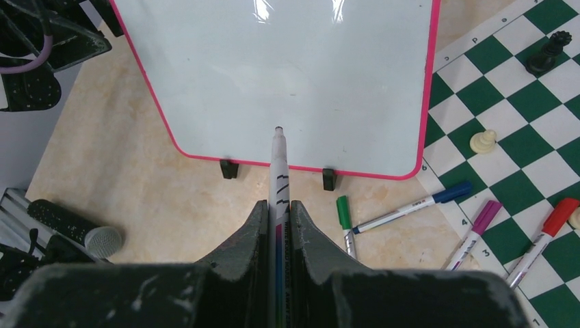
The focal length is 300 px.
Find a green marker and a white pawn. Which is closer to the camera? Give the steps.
Green marker: pixel (343, 201), depth ≈ 37.2 cm
White pawn: pixel (482, 143), depth ≈ 31.5 cm
Comparison: 31.5 < 37.2
Answer: white pawn
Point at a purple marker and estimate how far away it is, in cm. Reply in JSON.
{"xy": [492, 208], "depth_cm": 31.3}
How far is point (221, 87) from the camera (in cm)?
35.8
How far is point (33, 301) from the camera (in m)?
0.03
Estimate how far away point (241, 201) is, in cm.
43.5
